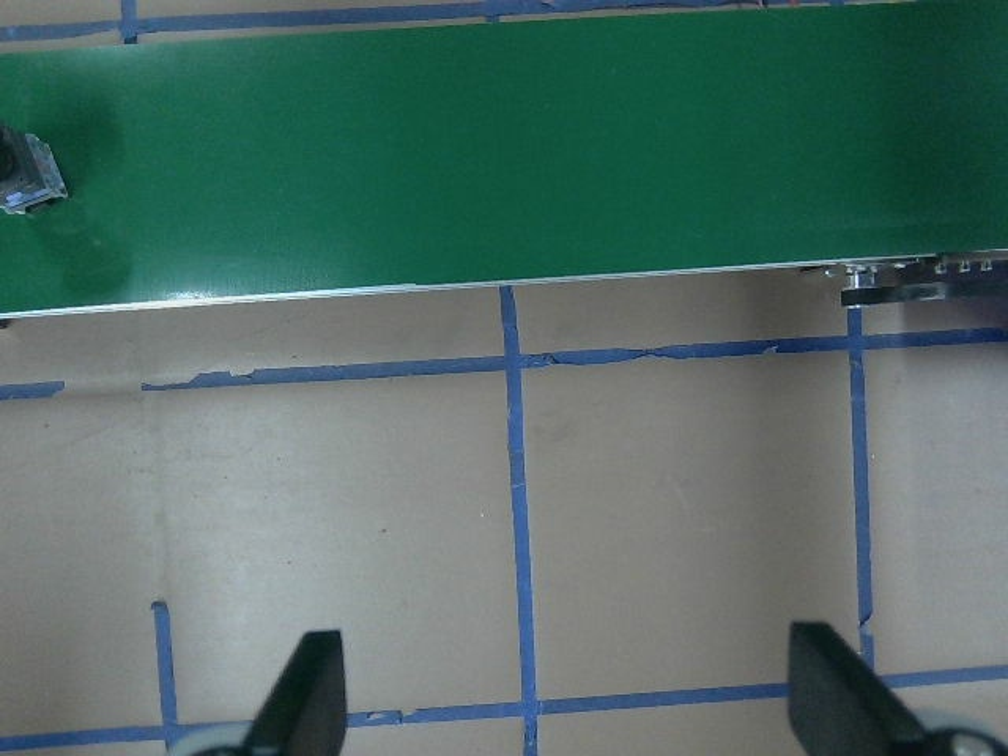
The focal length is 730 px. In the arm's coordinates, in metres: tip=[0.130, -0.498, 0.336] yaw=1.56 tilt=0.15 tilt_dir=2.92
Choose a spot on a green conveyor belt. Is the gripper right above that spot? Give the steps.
Green conveyor belt: pixel (268, 166)
Going straight down, the gripper lands at: (512, 481)
Error right in the picture: about -0.139 m
Error up in the picture: about 0.195 m
Picture right, in the arm's axes = (cos(yaw), sin(yaw)) = (cos(1.56), sin(1.56)) = (0.011, 1.000)
Picture up, in the arm's axes = (-sin(yaw), cos(yaw)) = (-1.000, 0.011)
Move = error right * picture right + error up * picture up = -0.139 * (0.011, 1.000) + 0.195 * (-1.000, 0.011) = (-0.197, -0.137) m
New position = tip + move = (0.130, -0.498) + (-0.197, -0.137) = (-0.067, -0.635) m
Distance to move = sqrt((-0.197)^2 + (-0.137)^2) = 0.240 m
Lined up (within 0.02 m)? 0.240 >= 0.02, so no
